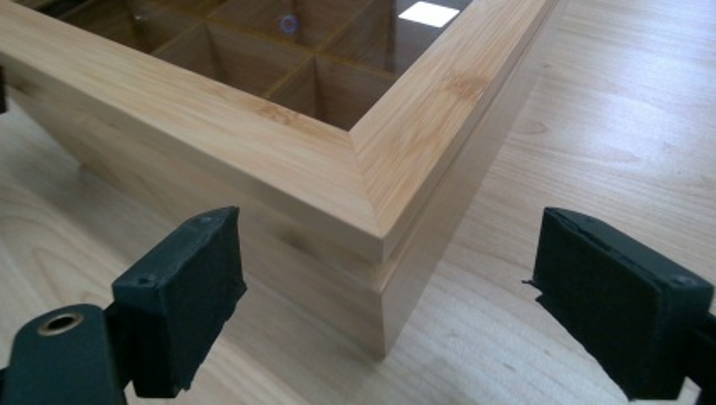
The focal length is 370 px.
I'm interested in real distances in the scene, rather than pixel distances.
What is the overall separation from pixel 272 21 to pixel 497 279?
0.611ft

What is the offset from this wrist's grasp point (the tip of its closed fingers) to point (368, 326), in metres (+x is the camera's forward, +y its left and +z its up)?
(0.008, 0.005, -0.034)

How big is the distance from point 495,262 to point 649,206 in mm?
87

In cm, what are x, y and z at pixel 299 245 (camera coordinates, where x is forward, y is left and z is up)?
(9.9, 1.6, -1.2)

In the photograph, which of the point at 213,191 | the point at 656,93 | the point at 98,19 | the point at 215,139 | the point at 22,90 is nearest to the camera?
the point at 215,139

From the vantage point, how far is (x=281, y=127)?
93mm

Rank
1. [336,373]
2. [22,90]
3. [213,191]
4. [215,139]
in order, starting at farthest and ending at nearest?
[22,90] → [336,373] → [213,191] → [215,139]

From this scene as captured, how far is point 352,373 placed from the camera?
6.08 inches

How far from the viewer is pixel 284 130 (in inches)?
3.61

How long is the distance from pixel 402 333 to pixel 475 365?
32 millimetres

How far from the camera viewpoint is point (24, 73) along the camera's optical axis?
5.62 inches

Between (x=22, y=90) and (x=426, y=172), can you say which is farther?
(x=22, y=90)

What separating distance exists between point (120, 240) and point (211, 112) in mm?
149

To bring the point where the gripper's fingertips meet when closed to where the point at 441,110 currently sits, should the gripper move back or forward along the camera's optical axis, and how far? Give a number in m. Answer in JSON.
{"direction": "back", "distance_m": 0.019}

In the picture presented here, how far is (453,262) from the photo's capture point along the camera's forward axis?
17.8 cm

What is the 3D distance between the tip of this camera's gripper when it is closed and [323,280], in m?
0.026

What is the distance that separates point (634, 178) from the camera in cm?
19.7

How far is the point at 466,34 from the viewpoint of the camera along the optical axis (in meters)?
0.120

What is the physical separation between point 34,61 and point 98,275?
11.3cm

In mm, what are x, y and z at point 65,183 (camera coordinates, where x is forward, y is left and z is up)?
(234, 188, 12)

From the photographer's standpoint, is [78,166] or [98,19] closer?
[98,19]

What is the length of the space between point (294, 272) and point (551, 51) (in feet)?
0.824

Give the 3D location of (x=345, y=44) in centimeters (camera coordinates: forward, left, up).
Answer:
(17.1, 0.6, 7.3)

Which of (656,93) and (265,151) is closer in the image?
(265,151)

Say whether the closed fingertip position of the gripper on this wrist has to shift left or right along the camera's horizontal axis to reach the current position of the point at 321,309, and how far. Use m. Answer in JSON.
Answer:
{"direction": "left", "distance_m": 0.024}

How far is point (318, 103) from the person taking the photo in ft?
0.560

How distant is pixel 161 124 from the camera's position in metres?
0.096
